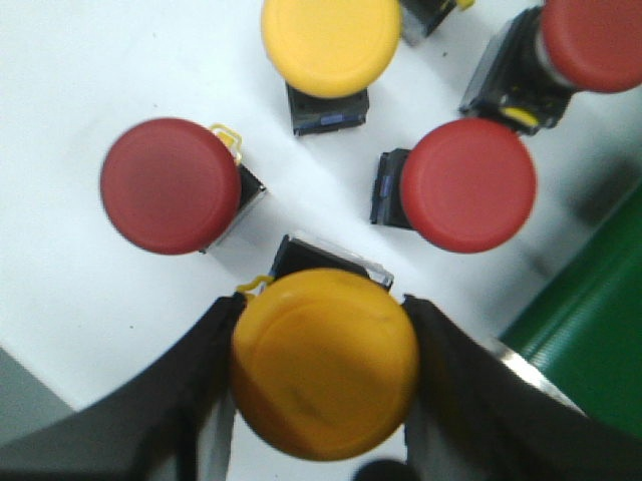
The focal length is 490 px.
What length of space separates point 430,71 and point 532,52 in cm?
6.0

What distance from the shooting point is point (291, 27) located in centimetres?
13.4

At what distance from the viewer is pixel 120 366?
0.688 ft

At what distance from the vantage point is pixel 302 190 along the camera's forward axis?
21.2 cm

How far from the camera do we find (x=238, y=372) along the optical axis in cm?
10.1

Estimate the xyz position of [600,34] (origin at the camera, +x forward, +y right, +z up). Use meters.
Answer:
(0.137, 0.077, 0.051)

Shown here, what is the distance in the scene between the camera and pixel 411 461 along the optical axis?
0.11 m

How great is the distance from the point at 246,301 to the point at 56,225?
4.85 inches

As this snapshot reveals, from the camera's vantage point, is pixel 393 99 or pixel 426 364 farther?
pixel 393 99

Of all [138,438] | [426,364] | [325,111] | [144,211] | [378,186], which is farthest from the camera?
[378,186]

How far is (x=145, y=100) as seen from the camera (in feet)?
0.69

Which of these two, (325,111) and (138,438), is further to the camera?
(325,111)

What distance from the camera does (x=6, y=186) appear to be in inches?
8.14

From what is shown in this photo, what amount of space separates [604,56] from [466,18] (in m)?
0.09

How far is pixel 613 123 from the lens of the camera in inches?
8.48

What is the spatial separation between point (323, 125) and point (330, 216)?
41 mm

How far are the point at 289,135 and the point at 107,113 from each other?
3.01 inches

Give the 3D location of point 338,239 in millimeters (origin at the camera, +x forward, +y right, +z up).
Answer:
(213, 7, -9)

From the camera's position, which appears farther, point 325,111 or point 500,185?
point 325,111

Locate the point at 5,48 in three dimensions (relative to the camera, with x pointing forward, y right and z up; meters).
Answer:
(0.205, -0.131, 0.070)

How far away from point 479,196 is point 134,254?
0.14 m

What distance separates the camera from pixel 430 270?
214 mm

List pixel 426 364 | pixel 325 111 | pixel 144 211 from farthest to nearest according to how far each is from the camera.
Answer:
pixel 325 111, pixel 144 211, pixel 426 364
